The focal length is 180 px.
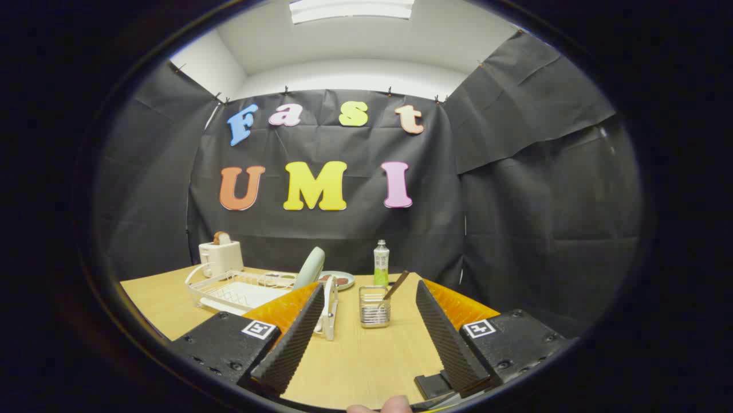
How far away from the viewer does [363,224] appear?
3.344 feet

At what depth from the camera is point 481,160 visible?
35.75 inches

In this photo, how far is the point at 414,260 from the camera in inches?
41.02

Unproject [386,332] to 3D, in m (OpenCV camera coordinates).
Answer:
(0.034, 0.327, 0.338)

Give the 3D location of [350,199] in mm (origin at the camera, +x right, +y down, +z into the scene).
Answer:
(-118, -70, 1032)

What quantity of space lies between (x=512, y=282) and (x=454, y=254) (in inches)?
18.18

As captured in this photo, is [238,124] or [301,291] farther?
[238,124]

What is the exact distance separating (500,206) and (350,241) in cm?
83.5

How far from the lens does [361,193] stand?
104.7 cm

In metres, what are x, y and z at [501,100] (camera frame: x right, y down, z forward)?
(0.720, -0.702, 0.632)

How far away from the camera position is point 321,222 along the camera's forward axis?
979mm

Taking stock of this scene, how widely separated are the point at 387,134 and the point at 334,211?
0.68 m

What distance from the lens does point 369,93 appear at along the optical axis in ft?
3.82

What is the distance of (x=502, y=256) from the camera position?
2.383 ft

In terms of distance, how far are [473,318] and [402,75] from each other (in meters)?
1.90

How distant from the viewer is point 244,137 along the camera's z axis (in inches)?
36.34

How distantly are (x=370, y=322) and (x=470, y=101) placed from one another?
1.44 meters

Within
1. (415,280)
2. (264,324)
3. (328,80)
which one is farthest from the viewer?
(328,80)

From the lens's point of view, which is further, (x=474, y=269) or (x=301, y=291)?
(x=474, y=269)

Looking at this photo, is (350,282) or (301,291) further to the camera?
(350,282)

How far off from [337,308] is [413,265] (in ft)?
2.19

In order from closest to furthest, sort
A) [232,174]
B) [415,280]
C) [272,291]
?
[272,291] < [415,280] < [232,174]

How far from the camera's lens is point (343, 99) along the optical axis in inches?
43.69
